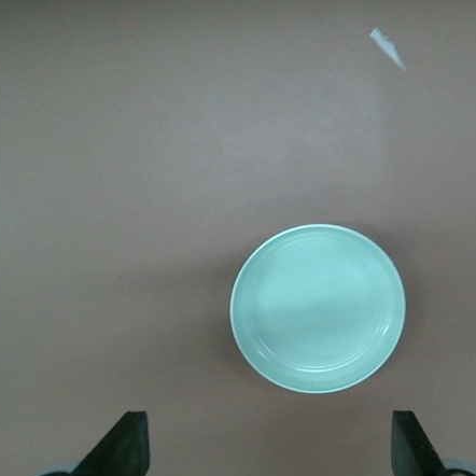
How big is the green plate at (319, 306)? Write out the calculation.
Actual size ≈ 19.8 cm
Edge pixels: (256, 369), (378, 248)
Size in pixels = √((378 − 256)² + (369 − 248)²) = 172 px
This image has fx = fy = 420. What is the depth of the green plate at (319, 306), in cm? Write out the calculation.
Depth = focal length × actual size ÷ size in pixels = 420 × 19.8 ÷ 172 = 48.3 cm
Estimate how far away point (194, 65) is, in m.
0.44
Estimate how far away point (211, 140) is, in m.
0.46
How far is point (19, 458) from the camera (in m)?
0.52
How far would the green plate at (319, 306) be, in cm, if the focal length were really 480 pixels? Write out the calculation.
Depth = focal length × actual size ÷ size in pixels = 480 × 19.8 ÷ 172 = 55.3 cm
